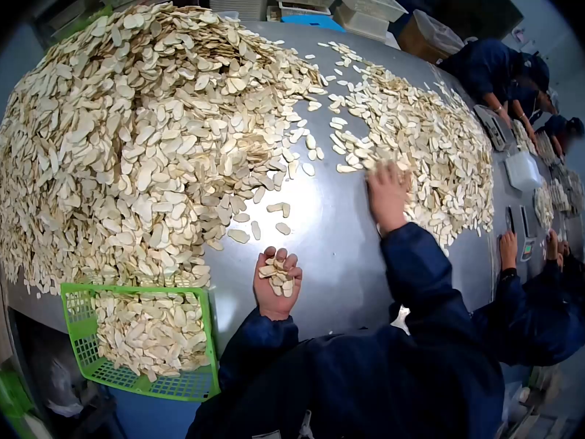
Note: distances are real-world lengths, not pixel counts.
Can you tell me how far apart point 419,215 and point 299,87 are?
1.523 ft

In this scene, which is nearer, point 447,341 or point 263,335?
point 447,341

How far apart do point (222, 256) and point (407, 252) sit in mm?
361

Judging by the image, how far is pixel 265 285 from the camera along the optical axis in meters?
0.381

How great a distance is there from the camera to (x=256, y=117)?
47.5 cm

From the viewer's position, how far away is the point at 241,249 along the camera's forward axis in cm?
43.7

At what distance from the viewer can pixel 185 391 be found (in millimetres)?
293

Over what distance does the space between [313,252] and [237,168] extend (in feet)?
0.762

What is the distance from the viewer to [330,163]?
505mm

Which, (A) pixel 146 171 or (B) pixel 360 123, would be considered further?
(B) pixel 360 123

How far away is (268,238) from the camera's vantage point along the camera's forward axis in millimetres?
449

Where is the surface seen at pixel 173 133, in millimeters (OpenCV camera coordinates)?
(-200, -149, 322)

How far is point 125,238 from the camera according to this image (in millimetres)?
322

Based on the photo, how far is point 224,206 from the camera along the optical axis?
0.436m

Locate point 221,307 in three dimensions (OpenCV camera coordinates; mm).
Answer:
(-141, 172, 406)

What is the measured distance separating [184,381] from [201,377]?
3.9 centimetres

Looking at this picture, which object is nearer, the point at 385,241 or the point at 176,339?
the point at 176,339

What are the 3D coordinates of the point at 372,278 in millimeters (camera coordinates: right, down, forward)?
(175, 129, 460)

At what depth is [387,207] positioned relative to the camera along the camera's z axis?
0.450m

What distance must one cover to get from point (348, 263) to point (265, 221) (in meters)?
0.196

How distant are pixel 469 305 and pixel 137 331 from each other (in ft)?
2.820

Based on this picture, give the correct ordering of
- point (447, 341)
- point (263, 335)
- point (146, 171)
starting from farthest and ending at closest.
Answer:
point (263, 335)
point (146, 171)
point (447, 341)

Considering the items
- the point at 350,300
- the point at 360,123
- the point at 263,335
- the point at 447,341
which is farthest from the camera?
the point at 360,123
